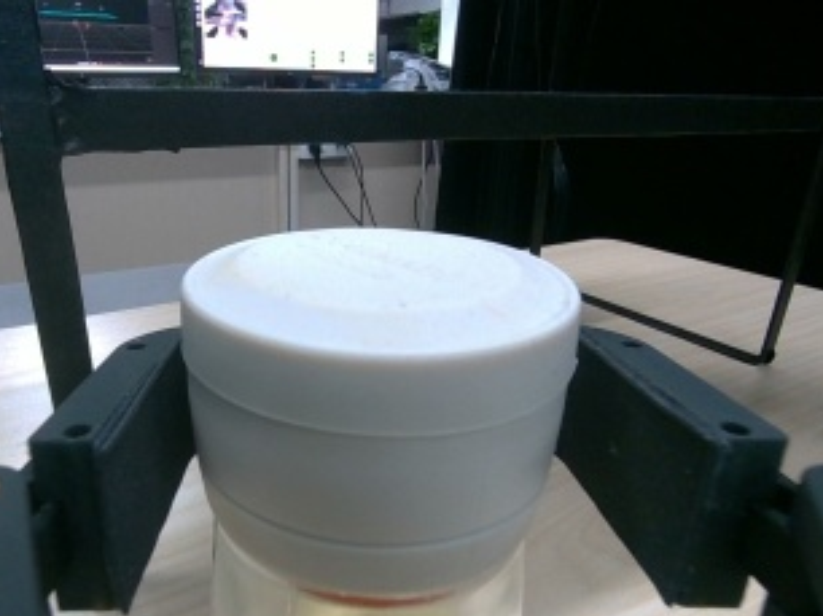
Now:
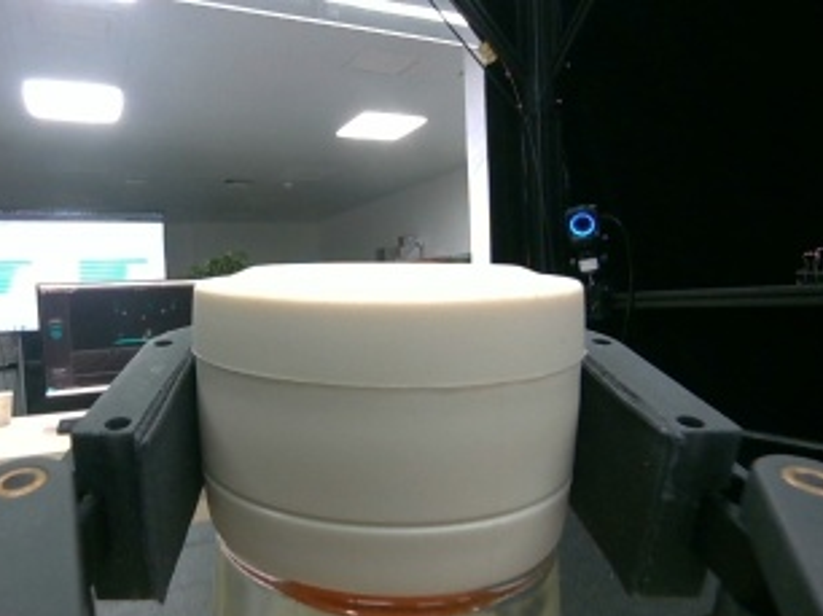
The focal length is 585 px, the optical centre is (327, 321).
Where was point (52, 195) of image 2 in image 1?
out of view
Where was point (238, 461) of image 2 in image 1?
on the gripper
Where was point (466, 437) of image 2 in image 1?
moved
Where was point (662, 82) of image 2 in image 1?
out of view
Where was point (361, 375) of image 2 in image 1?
moved
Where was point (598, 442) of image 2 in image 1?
on the gripper
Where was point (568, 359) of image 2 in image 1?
on the gripper
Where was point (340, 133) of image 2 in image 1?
out of view
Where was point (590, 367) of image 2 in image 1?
on the gripper
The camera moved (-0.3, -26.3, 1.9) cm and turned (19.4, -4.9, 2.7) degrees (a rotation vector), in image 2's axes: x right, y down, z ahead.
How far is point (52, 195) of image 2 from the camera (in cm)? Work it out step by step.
Match in image 1: out of view, so can't triangulate
Depth ≈ 538.2 cm
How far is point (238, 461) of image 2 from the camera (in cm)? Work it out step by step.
Match in image 1: it moves with the camera, so can't triangulate
Depth ≈ 7.3 cm
